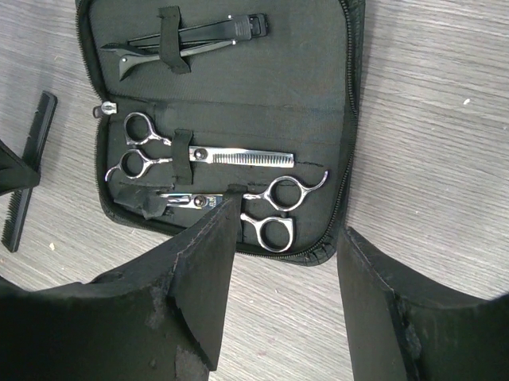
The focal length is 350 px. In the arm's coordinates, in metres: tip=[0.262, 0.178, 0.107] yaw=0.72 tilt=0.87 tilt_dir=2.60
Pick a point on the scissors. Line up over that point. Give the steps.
Scissors: at (199, 202)
Going straight down, the gripper lands at: (329, 208)
Error right in the picture ≈ -0.099 m
Error up in the picture ≈ 0.001 m
Picture right, in the arm's axes = (cos(yaw), sin(yaw)) = (cos(0.72), sin(0.72)) = (0.752, 0.659)
Picture up, in the arm's axes = (-sin(yaw), cos(yaw)) = (-0.659, 0.752)
Move = error right × picture right + error up × picture up = -0.099 × (0.752, 0.659) + 0.001 × (-0.659, 0.752) = (-0.075, -0.064) m
New position = tip + move = (0.262, 0.178) + (-0.075, -0.064) = (0.187, 0.114) m
Distance to move = √((-0.075)² + (-0.064)²) = 0.099 m
Lined up before the move (within 0.02 m)? 0.099 ≥ 0.02, so no
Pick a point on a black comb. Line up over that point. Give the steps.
Black comb: at (33, 152)
Going straight down, the gripper lands at: (329, 208)
Error right in the picture ≈ -0.290 m
Error up in the picture ≈ 0.041 m
Picture right, in the arm's axes = (cos(yaw), sin(yaw)) = (cos(0.72), sin(0.72)) = (0.752, 0.659)
Picture up, in the arm's axes = (-sin(yaw), cos(yaw)) = (-0.659, 0.752)
Move = error right × picture right + error up × picture up = -0.290 × (0.752, 0.659) + 0.041 × (-0.659, 0.752) = (-0.245, -0.160) m
New position = tip + move = (0.262, 0.178) + (-0.245, -0.160) = (0.017, 0.018) m
Distance to move = √((-0.245)² + (-0.160)²) = 0.293 m
Lined up before the move (within 0.02 m)? 0.293 ≥ 0.02, so no
